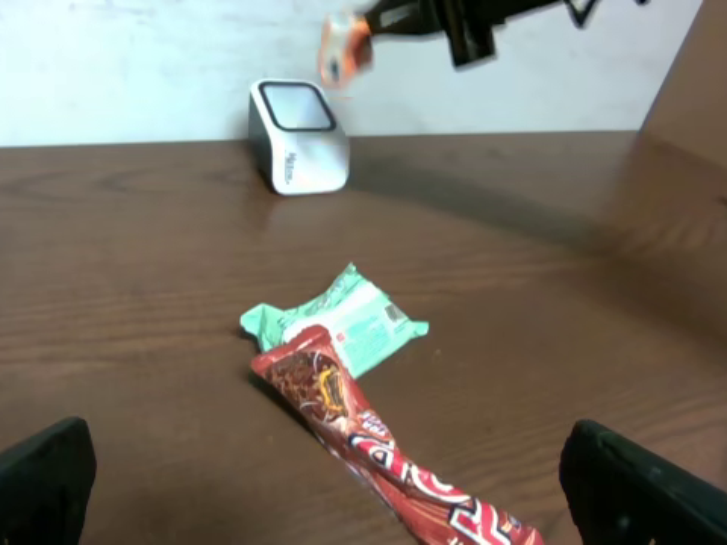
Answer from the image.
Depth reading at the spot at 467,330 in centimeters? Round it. 40cm.
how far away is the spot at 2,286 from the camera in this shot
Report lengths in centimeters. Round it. 33cm.
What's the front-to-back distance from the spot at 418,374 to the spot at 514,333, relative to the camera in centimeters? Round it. 6cm.
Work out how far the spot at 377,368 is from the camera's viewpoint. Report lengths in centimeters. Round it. 35cm.
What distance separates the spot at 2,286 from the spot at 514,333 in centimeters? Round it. 39cm.
